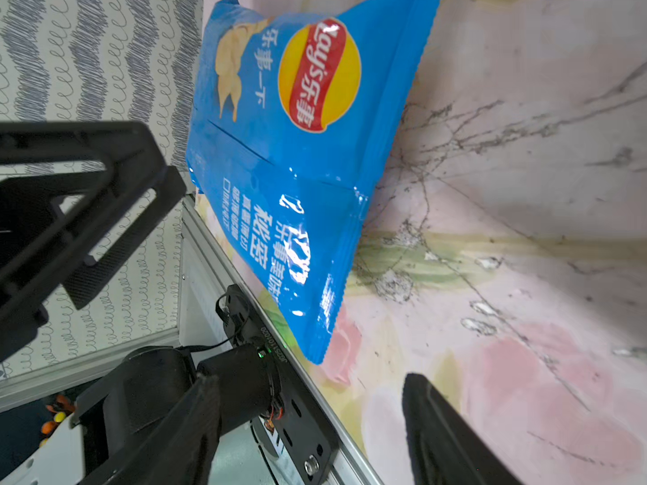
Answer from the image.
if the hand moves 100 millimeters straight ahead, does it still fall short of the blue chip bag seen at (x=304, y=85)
No
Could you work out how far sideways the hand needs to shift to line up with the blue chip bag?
Left: 3 millimeters
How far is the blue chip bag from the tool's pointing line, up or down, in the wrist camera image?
Up: 79 millimeters
